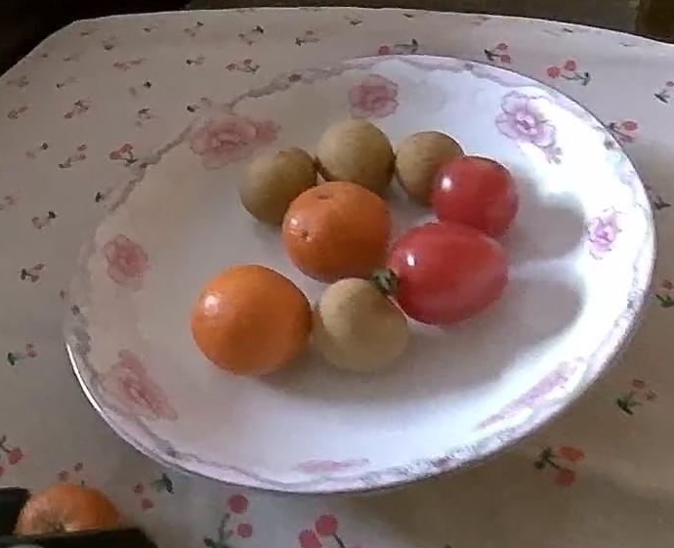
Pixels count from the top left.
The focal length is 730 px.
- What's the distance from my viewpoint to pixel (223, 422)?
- 0.205m
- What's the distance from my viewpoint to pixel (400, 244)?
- 0.212m
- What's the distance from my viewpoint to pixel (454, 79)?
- 0.268m
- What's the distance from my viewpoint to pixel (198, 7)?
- 0.445m
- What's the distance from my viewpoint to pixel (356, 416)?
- 0.204m
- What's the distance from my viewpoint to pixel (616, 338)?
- 0.171m
